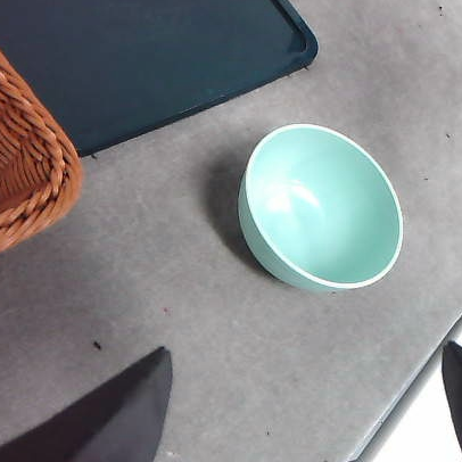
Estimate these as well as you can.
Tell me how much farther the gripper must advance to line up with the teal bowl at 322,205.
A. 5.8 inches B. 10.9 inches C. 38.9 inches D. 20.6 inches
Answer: B
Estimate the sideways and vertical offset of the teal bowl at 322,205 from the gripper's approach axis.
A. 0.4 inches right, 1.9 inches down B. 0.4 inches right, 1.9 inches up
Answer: A
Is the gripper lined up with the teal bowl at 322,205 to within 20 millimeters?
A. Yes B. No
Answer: B
